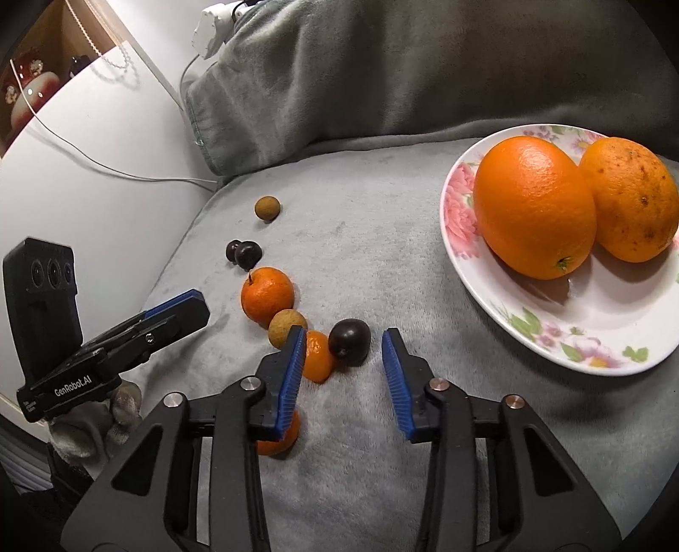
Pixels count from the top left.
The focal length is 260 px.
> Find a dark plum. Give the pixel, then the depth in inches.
<349, 339>, 5 inches
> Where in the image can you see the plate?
<476, 271>
